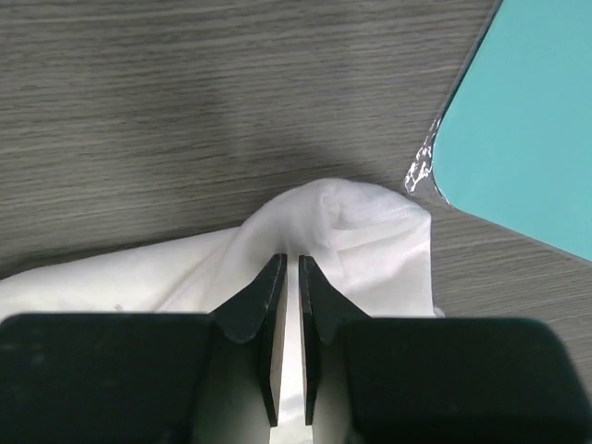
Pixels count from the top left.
Q1. what is distance of the spot at pixel (259, 52) to the camera
A rough figure will do.
A1. 14 cm

Q2. What's the distance between the spot at pixel (259, 52) and the spot at pixel (380, 251)? A rough figure will do.
A2. 11 cm

Q3. depth of the spot at pixel (80, 102)
A rough figure will do.
A3. 14 cm

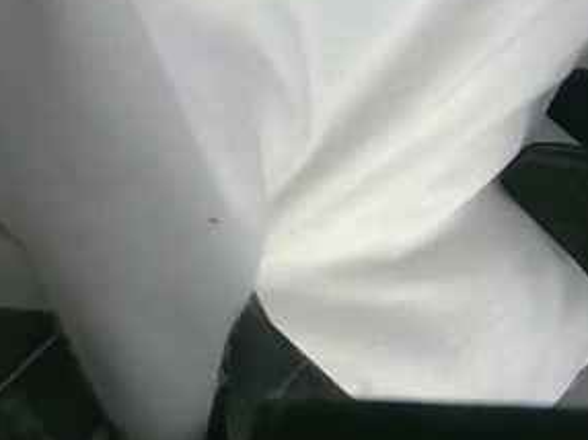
Q4. what is distance of the spot at pixel (31, 404) to the camera
A rough figure will do.
A4. 8 cm

Q5. What's the distance between the spot at pixel (262, 75) and the spot at pixel (138, 136)? A rough figure will do.
A5. 3 cm

Q6. depth of the spot at pixel (44, 177)
A rough figure will do.
A6. 9 cm

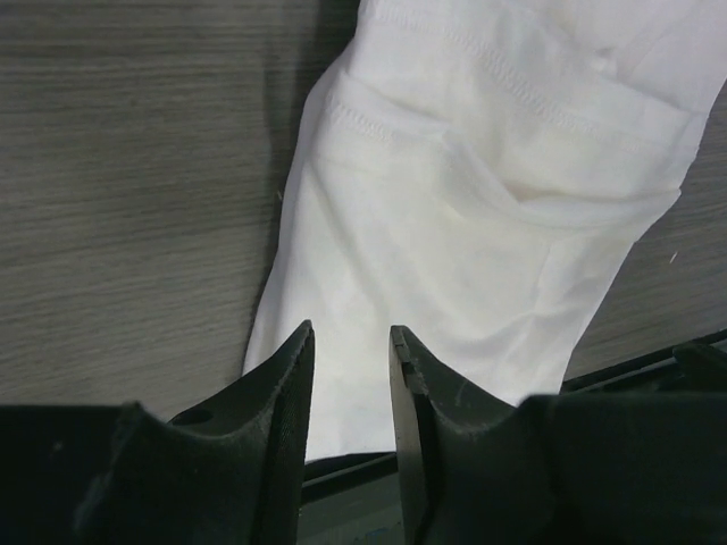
Q7. what is distance of the spot at pixel (382, 305) to the camera
A rough figure will do.
A7. 21 cm

Q8. What's the distance between the spot at pixel (382, 305) and the spot at pixel (300, 74)? A rough figure will do.
A8. 10 cm

Q9. depth of the spot at pixel (508, 288)
A rough figure will do.
A9. 23 cm

